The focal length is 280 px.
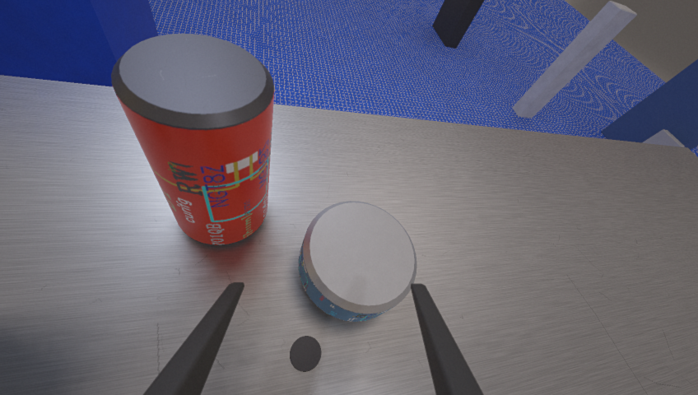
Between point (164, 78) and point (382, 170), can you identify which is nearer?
point (164, 78)

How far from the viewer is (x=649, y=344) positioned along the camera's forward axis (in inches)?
10.23

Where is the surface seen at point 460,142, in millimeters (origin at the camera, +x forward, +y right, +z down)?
(358, 144, -71)

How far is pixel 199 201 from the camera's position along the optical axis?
0.153 metres

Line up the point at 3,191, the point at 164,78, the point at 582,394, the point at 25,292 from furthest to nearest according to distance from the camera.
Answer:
the point at 582,394 → the point at 3,191 → the point at 25,292 → the point at 164,78

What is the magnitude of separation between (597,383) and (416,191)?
0.705 feet

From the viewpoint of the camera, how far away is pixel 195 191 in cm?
14.5

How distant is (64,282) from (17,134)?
13.4cm

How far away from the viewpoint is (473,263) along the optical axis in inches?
10.13

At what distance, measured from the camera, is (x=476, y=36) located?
235.9cm

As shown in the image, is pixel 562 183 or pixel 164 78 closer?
pixel 164 78

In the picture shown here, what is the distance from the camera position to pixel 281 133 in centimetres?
28.3

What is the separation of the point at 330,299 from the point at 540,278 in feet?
0.720

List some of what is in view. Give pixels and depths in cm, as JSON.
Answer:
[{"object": "can", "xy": [356, 261], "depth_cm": 18.9}, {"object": "coin", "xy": [305, 354], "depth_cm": 17.9}]

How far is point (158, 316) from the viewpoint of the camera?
0.171 meters

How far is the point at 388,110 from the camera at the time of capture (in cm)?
143.1

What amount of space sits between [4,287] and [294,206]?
176 mm

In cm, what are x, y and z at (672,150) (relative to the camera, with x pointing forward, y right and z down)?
(52.8, 61.6, -9.0)
